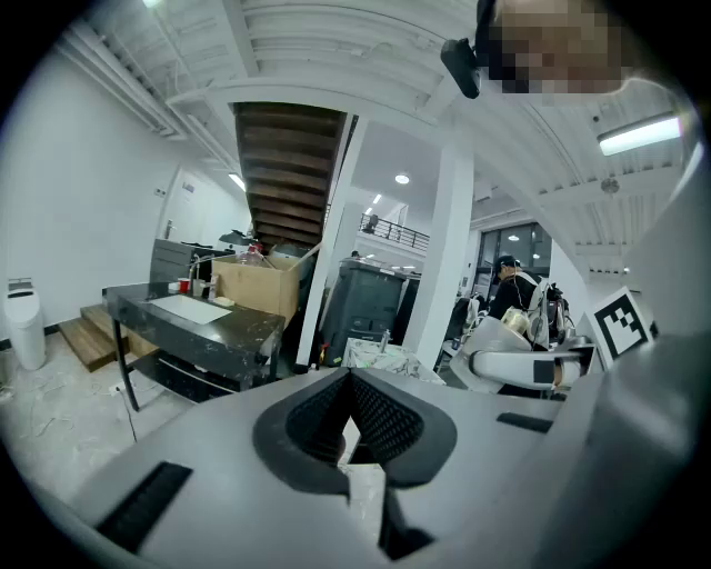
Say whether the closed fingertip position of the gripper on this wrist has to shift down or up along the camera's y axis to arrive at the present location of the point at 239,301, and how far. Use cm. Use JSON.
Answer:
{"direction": "down", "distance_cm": 6.9}

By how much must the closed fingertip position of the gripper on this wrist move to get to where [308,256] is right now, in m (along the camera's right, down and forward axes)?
(-0.277, -0.215, 0.860)

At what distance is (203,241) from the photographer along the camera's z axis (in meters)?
2.827

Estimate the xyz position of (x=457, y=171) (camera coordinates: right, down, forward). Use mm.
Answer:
(876, -946, 1130)

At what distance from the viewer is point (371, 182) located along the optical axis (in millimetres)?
4921

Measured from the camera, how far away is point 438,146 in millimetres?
1322

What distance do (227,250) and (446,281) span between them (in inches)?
93.44

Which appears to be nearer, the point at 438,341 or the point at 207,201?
the point at 438,341

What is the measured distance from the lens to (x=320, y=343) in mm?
1468

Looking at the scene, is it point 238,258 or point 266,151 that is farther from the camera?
point 266,151

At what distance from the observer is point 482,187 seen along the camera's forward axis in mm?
4491

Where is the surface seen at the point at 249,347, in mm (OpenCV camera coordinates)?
(-402, 248, 564)

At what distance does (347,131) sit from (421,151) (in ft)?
7.454

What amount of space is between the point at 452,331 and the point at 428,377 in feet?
4.827

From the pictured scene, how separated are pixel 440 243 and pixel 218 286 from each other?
1.629 metres

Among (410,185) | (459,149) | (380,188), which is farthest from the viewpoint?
(380,188)

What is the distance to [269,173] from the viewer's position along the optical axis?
193.4 centimetres

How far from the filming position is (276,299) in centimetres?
99.4

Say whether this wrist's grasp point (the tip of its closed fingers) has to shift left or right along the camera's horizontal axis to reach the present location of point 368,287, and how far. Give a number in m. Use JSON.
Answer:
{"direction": "right", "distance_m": 0.112}

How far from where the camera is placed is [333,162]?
1773 mm

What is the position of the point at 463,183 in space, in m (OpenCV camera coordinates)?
(0.933, -0.843, 1.146)

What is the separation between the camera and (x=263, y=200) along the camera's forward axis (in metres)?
2.385

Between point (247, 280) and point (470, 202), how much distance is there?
70.69 inches

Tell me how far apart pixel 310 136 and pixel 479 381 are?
237.5 centimetres

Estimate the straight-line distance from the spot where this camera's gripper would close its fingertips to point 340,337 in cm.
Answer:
129.8

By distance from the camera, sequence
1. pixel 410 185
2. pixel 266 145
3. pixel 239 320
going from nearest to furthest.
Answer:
pixel 239 320 → pixel 266 145 → pixel 410 185
